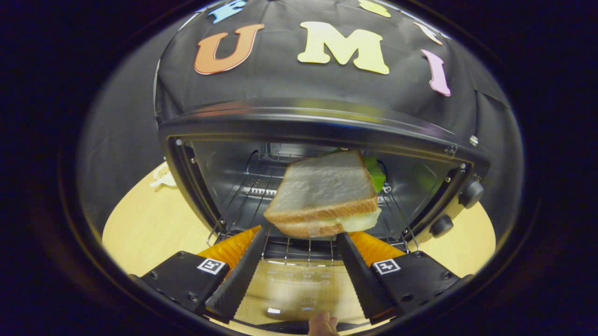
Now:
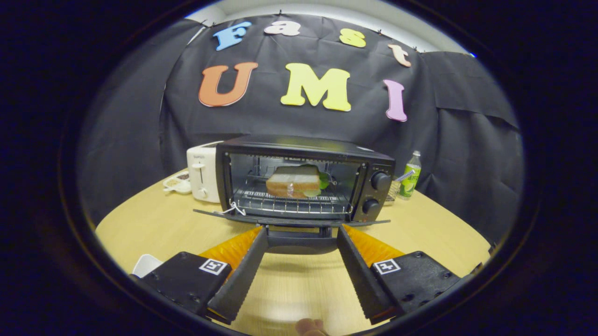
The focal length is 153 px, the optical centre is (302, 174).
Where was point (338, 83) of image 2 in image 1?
[370, 43]
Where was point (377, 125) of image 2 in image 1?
[421, 95]
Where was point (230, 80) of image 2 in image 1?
[231, 44]
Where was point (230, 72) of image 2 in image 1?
[230, 37]
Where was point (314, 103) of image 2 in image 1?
[342, 62]
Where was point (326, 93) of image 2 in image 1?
[357, 52]
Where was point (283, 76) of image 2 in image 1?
[299, 34]
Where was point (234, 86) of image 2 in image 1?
[236, 49]
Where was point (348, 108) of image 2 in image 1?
[386, 71]
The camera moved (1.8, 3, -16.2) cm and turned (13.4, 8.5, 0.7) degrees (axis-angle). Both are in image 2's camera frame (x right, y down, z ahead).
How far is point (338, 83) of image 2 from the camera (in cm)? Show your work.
Match in image 1: (370, 43)
Lens distortion: too large to triangulate
Depth: about 66.5 cm
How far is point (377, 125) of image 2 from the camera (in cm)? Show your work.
Match in image 1: (421, 95)
Lens distortion: too large to triangulate
Depth: about 71.7 cm
